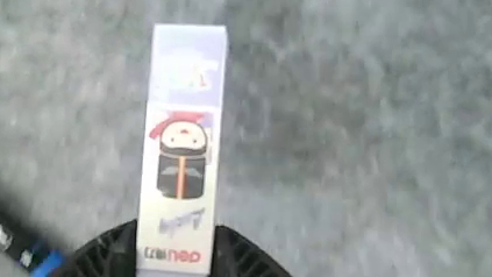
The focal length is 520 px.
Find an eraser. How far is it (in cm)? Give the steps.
Position in the image: (190, 54)
Edges: (144, 165), (217, 171)
Size in pixels = sqrt((217 - 144)**2 + (171 - 165)**2) = 73 px
Actual size ~ 1.7 cm
Distance = focal length * actual size / size in pixels = 520 * 1.7 / 73 = 12.1 cm
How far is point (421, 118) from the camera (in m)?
0.15
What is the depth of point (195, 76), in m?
0.12
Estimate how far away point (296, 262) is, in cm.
16.3
